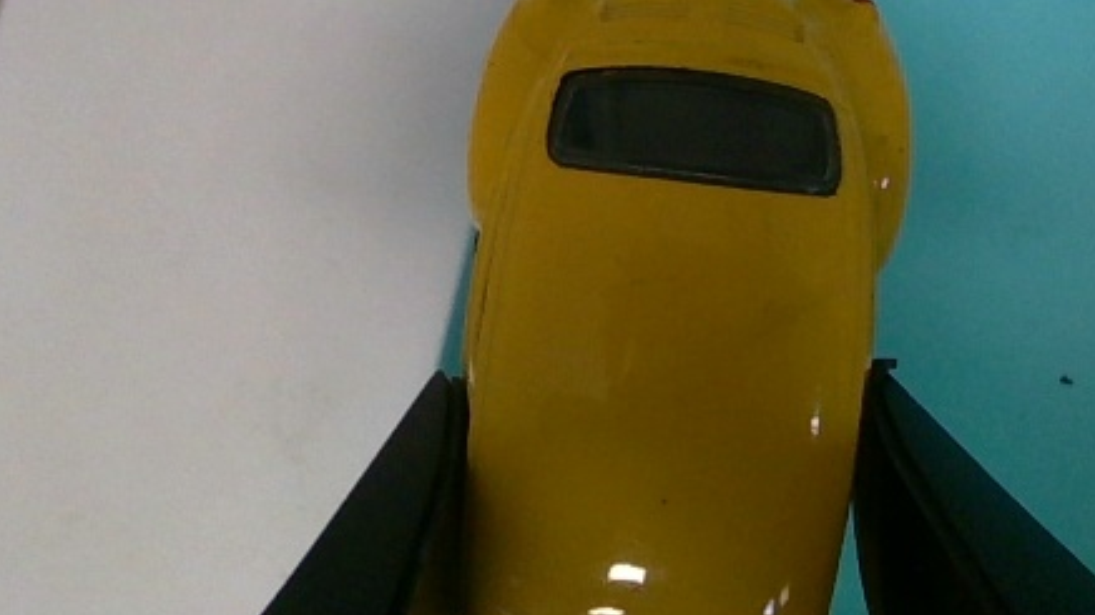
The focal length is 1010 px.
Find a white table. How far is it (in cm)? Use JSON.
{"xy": [197, 184], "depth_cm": 26.7}
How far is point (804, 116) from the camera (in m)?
0.09
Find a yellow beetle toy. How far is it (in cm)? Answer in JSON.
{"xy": [671, 307], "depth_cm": 8.4}
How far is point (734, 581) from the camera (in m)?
0.08
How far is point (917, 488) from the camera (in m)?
0.08
